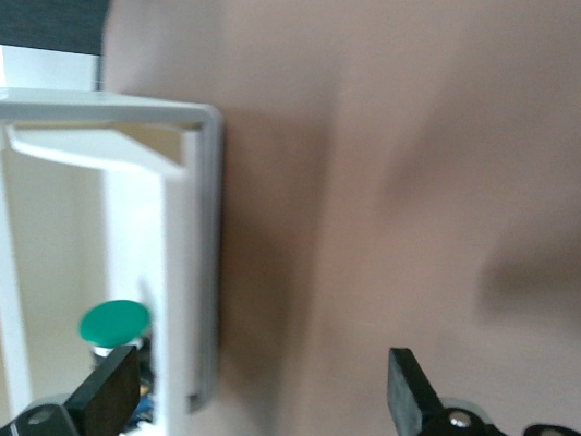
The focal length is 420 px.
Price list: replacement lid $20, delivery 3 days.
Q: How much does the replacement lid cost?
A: The replacement lid costs $20.
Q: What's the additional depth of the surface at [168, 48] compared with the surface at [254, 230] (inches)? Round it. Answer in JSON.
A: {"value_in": 4}
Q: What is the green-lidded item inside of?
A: It is inside the white, open container with a grey rim.
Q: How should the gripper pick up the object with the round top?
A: Grip it gently around its sides below the lid and keep it upright while lifting it clear of the white walls.
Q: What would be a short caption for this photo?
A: Robot gripper near a white container
